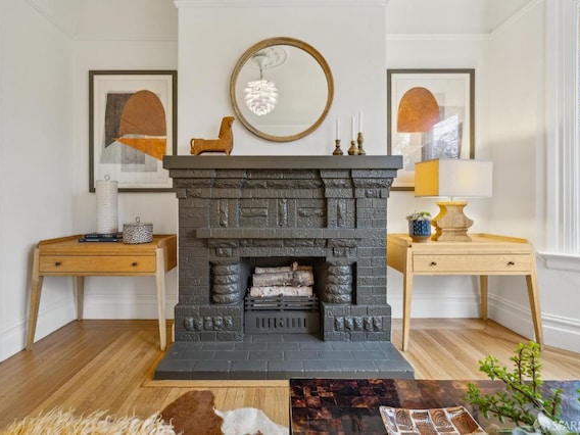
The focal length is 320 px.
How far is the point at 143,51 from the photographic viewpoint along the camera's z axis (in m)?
2.83

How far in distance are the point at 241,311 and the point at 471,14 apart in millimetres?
3246

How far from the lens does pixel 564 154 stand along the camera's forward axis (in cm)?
240

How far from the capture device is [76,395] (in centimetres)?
171

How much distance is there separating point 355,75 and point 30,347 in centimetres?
313

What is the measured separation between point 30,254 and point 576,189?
157 inches

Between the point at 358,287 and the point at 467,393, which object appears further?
the point at 358,287

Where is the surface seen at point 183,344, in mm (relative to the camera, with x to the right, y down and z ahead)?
(-741, 879, 2195)

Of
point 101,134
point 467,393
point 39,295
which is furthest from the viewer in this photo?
point 101,134

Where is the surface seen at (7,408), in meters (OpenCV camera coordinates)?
(-1.45, 0.98, 1.59)

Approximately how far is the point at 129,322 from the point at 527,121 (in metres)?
3.69

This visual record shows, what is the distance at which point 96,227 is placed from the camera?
9.32 feet

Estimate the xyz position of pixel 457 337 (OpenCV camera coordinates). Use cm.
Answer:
(130, 93, 257)

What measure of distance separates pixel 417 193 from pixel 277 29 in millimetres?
1696

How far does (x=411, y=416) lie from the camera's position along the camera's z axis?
991 millimetres

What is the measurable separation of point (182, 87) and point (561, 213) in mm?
2943

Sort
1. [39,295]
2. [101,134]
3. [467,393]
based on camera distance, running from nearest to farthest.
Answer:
[467,393]
[39,295]
[101,134]

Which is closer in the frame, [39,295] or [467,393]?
[467,393]

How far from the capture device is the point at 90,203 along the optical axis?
9.32ft

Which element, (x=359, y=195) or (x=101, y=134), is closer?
(x=359, y=195)

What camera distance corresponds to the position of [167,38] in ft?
9.31

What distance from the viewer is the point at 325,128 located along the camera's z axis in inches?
99.2

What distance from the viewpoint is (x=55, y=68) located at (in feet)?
8.52
